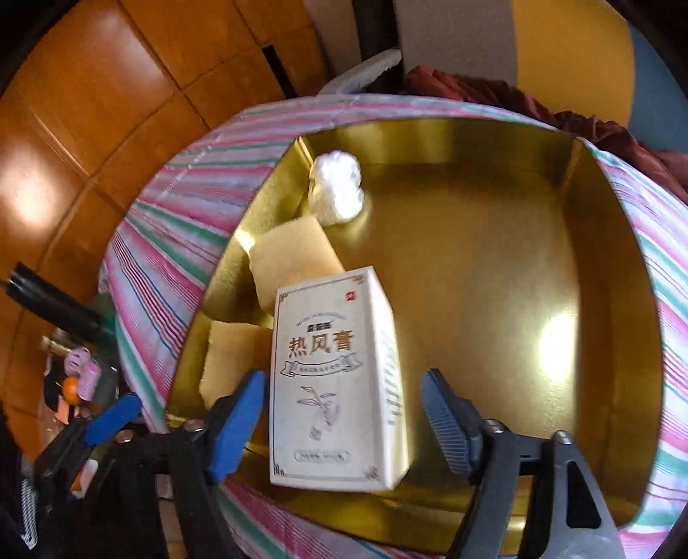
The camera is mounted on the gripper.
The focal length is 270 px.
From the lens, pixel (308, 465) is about 8 cm away.
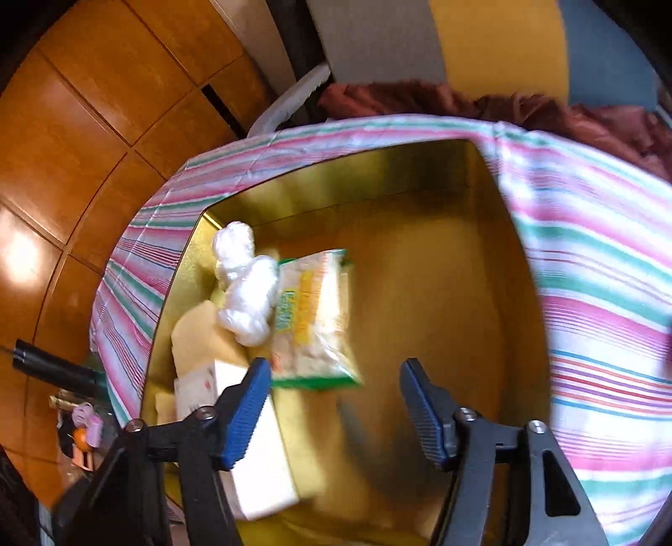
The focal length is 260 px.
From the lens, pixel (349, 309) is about 18 cm away.
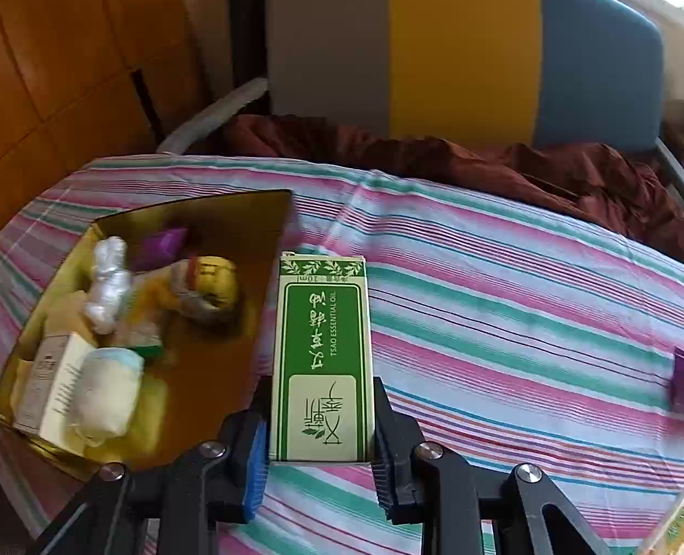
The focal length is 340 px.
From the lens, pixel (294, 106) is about 90 cm away.
